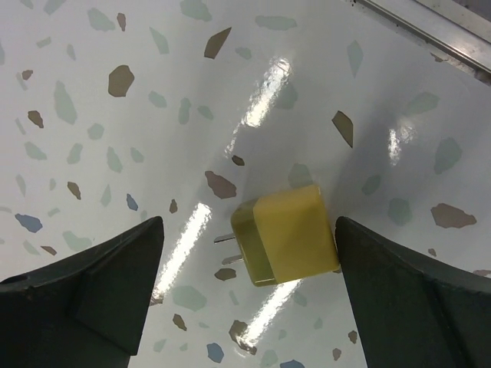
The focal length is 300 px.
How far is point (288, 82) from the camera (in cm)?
14.9
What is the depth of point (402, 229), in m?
0.15
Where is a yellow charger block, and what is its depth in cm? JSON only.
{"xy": [281, 230], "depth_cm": 13.9}
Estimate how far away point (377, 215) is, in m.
0.16
